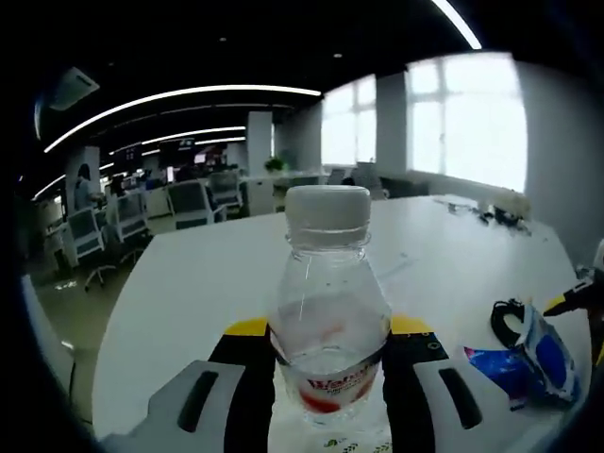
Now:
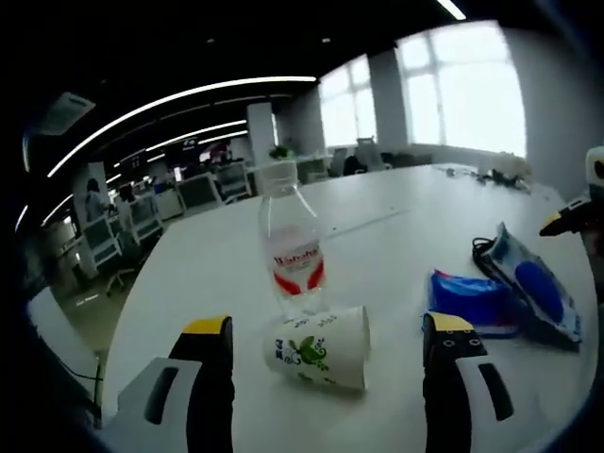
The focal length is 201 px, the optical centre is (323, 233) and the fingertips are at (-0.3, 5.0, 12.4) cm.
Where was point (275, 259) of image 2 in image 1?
[309, 381]
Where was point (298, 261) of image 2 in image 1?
[349, 381]
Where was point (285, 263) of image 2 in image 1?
[328, 387]
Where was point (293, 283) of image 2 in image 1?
[331, 403]
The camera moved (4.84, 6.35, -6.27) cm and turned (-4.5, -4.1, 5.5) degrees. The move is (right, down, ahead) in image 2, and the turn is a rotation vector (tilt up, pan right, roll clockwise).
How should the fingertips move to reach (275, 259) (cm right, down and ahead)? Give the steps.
Same point in image 1: (309, 381)
Lens distortion: too large to triangulate
Depth ~ 15.9 cm
Right of the camera = (x - centre x) * depth / focal length = (275 - 323) * 15.9 / 201 = -3.8 cm
Down from the camera = (y - centre y) * depth / focal length = (259 - 233) * 15.9 / 201 = 2.1 cm
From the fingertips = (right, down, depth) - fingertips = (-3.8, 2.1, 15.9) - (-0.3, 5.0, 12.4) = (-3.5, -2.9, 3.5) cm
Between the fingers? no
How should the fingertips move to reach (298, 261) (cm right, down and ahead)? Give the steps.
Same point in image 1: (349, 381)
Lens distortion: too large to triangulate
Depth ~ 16.3 cm
Right of the camera = (x - centre x) * depth / focal length = (298 - 323) * 16.3 / 201 = -2.0 cm
Down from the camera = (y - centre y) * depth / focal length = (261 - 233) * 16.3 / 201 = 2.3 cm
From the fingertips = (right, down, depth) - fingertips = (-2.0, 2.3, 16.3) - (-0.3, 5.0, 12.4) = (-1.7, -2.7, 3.9) cm
Between the fingers? no
